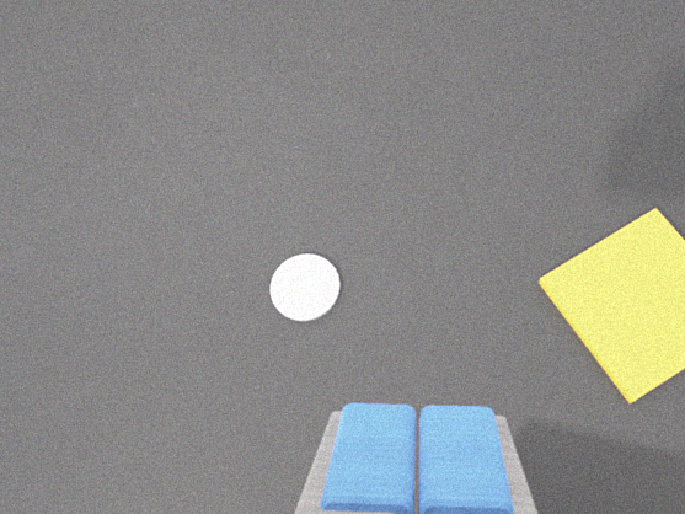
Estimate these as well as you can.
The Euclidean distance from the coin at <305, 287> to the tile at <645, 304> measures 10.8 cm.
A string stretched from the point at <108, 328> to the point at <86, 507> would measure 5.6 cm.
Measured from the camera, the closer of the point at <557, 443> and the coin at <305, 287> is the point at <557, 443>.
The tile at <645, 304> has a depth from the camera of 20.0 cm.
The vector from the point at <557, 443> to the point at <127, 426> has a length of 13.2 cm.
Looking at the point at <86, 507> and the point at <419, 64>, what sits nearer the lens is the point at <86, 507>.
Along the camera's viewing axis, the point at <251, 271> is 22.7 cm out.
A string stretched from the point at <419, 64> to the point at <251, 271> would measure 10.1 cm.
